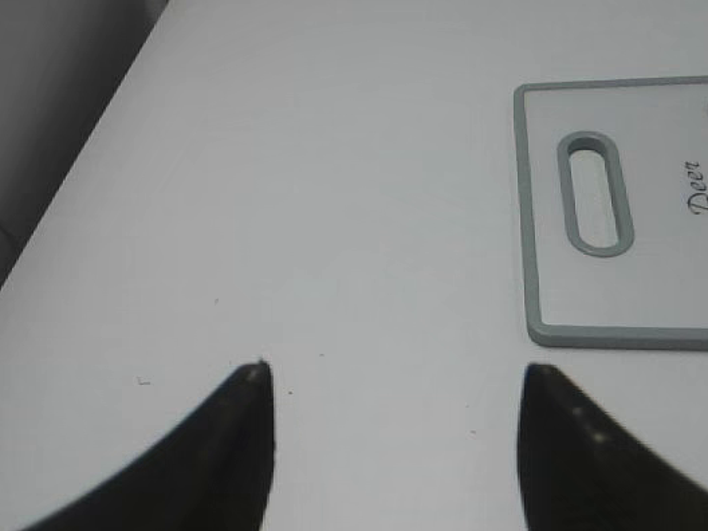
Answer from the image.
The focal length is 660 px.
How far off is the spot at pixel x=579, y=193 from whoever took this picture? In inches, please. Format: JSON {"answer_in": 17.4}
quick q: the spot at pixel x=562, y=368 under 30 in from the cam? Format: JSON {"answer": true}
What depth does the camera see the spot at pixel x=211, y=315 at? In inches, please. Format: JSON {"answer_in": 17.0}
